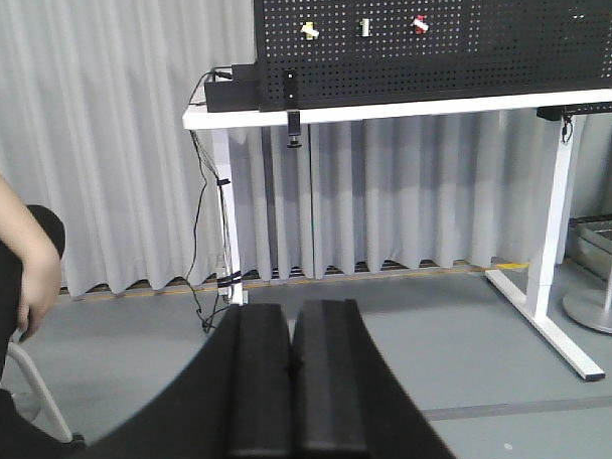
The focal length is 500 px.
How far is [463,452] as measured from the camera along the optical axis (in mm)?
1274

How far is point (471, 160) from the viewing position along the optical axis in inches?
79.55

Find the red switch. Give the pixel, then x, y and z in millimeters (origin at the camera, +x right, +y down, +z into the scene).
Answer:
[421, 24], at (260, -463, 1113)

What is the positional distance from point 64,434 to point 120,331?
23.60 inches

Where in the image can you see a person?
(21, 282)

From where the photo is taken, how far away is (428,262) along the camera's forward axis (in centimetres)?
219.6

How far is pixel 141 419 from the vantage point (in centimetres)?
7.1

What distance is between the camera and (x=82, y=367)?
1.635 metres

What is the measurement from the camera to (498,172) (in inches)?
79.98

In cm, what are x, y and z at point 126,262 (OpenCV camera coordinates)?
(-74.4, 13.6, 204.1)

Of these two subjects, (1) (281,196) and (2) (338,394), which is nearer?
(2) (338,394)

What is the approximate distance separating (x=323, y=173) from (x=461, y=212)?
61.9 centimetres

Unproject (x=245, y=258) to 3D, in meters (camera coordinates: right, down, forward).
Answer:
(-0.257, 0.121, 2.085)

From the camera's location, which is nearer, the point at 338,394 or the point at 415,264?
the point at 338,394

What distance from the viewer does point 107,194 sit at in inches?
75.28

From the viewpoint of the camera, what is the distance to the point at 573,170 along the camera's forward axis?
2.060 metres

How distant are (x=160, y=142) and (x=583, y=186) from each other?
6.044ft

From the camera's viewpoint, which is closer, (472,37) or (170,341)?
(472,37)

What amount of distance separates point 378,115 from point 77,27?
115.3 cm
